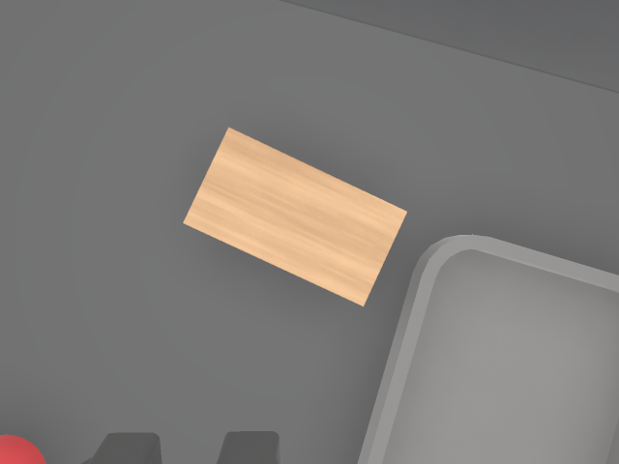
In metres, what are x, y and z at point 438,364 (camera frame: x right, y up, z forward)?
(0.072, -0.074, 0.319)

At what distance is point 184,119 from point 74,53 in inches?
2.72

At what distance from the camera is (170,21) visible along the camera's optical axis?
1.056ft

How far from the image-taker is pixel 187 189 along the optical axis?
1.054 ft

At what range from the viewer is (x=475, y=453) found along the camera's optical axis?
1.046ft

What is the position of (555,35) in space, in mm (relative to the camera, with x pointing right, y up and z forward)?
(419, 335, 963)

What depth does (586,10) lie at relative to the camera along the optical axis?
33.66 inches

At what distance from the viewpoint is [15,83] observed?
1.052 ft

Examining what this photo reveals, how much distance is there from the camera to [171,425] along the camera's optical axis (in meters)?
0.320

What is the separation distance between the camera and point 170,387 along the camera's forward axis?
0.320 meters

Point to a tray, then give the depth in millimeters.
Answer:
[520, 362], 320 millimeters

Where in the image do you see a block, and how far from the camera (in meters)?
(295, 217), 0.254 meters

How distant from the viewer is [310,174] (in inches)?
10.02

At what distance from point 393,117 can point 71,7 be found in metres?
0.187

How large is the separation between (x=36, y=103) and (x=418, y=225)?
0.221m

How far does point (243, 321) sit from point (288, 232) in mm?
88
